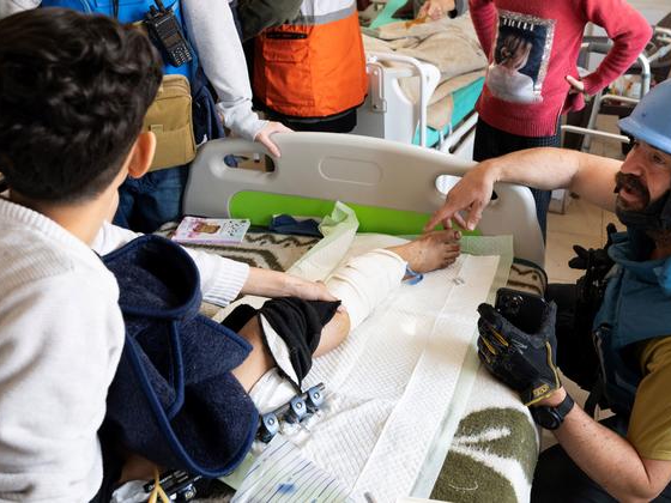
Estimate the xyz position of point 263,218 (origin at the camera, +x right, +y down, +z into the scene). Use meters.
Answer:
(-0.21, -0.10, 2.07)

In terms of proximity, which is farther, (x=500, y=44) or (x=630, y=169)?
(x=500, y=44)

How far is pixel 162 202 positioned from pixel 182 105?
35 centimetres

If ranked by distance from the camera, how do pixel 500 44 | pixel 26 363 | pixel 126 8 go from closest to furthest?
pixel 26 363
pixel 126 8
pixel 500 44

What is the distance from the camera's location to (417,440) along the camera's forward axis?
1.22 meters

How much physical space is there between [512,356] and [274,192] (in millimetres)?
964

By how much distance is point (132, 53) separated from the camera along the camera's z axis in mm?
796

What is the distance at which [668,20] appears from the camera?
386 centimetres

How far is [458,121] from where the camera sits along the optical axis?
121 inches

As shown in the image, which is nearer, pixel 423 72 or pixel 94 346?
pixel 94 346

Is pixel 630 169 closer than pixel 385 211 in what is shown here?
Yes

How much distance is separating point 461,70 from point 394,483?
2244 mm

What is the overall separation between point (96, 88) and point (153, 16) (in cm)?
109

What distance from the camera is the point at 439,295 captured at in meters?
1.64

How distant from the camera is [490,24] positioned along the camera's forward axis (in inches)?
94.4

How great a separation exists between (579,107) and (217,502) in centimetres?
188

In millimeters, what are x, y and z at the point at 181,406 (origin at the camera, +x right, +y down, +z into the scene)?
(-240, 242, 1101)

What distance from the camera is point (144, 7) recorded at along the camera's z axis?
5.81ft

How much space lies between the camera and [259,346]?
132 cm

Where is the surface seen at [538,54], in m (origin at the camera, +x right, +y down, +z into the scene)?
(0.63, -0.61, 2.15)

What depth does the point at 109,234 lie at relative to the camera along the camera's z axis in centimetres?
123

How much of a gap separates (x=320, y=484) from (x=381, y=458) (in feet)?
0.38

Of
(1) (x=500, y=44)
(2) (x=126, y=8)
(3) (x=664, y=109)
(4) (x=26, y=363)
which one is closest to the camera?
(4) (x=26, y=363)
